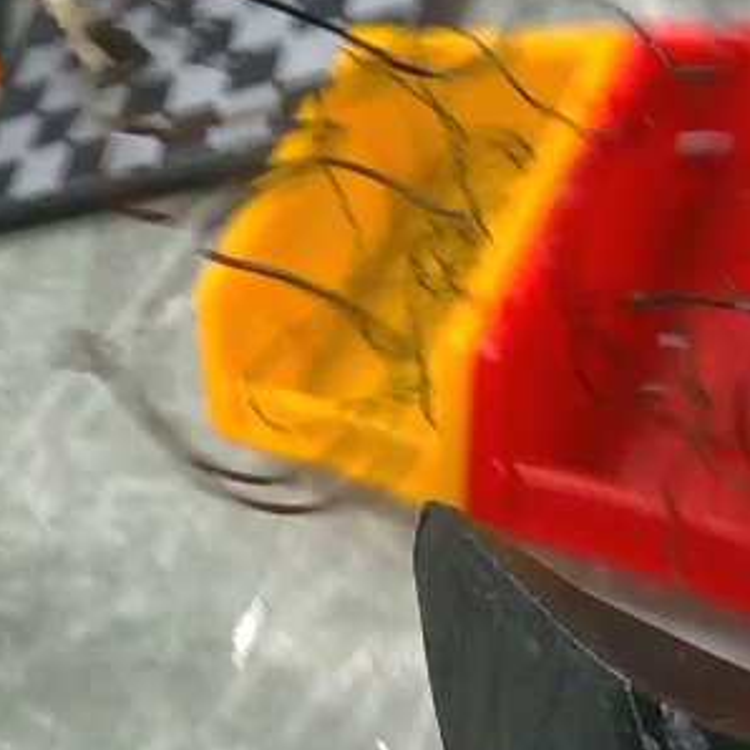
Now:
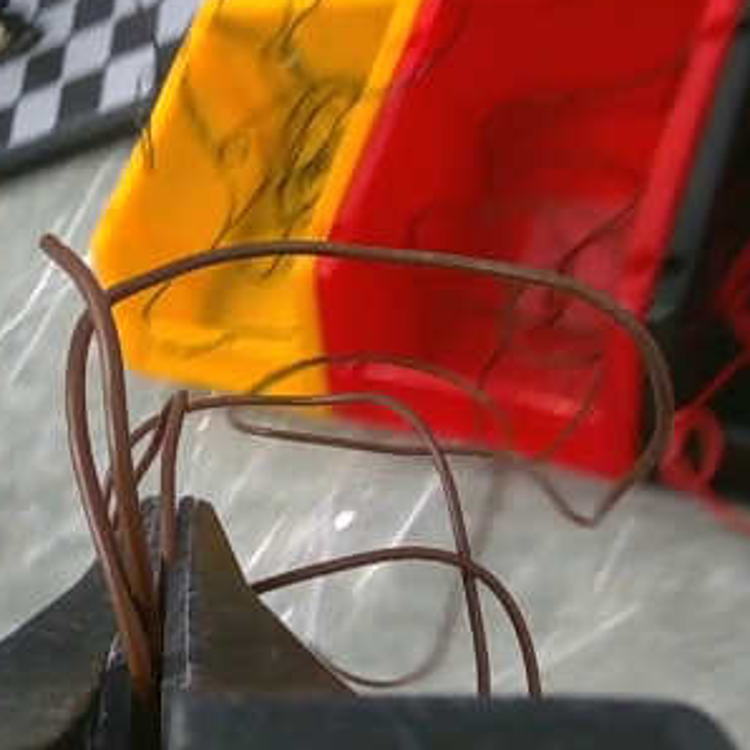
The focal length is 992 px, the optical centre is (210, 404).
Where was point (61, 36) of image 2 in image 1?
[169, 68]
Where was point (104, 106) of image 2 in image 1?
[213, 144]
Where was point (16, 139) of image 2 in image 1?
[108, 170]
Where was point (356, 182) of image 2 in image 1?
[531, 249]
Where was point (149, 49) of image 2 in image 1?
[269, 89]
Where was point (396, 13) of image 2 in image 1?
[582, 66]
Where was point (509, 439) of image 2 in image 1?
[697, 575]
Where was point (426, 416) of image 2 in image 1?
[589, 534]
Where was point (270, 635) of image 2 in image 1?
on the gripper
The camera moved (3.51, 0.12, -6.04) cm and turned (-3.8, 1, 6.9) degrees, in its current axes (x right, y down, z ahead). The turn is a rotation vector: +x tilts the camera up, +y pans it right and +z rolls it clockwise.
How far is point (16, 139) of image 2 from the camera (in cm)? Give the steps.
Same point in image 1: (108, 170)
Lens distortion: small
Corrected for the turn = (108, 170) rotated by (3.8, -1, -6.9) degrees = (57, 114)
Disparity in x = 57 - 16 = 41 px
Pixels from centre = 57 - 210 = -153 px
Depth = (focal length × move right - pixels from centre × move ahead) / disparity = (992 × 3.51 - (-153) × (-6.04)) / 41 = (3481.92 - 924.12) / 41 = 2557.8 / 41 = 62.4 cm
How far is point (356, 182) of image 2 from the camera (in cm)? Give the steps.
Same point in image 1: (531, 249)
Lens distortion: small
Corrected for the turn = (531, 249) rotated by (3.8, -1, -6.9) degrees = (491, 145)
Disparity in x = 491 - 356 = 135 px
Pixels from centre = 491 - 210 = 281 px
Depth = (focal length × move right - pixels from centre × move ahead) / disparity = (992 × 3.51 - 281 × (-6.04)) / 135 = (3481.92 - (-1697.24)) / 135 = 5179.16 / 135 = 38.4 cm
